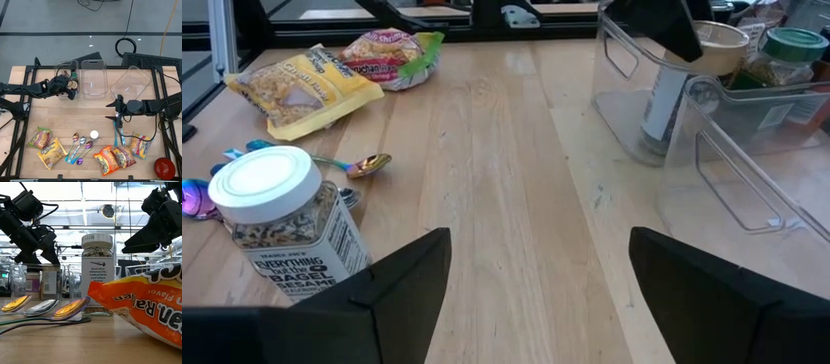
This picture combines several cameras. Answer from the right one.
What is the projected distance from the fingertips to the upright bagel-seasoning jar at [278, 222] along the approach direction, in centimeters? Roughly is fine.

5 centimetres

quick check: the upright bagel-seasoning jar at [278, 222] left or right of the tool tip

left

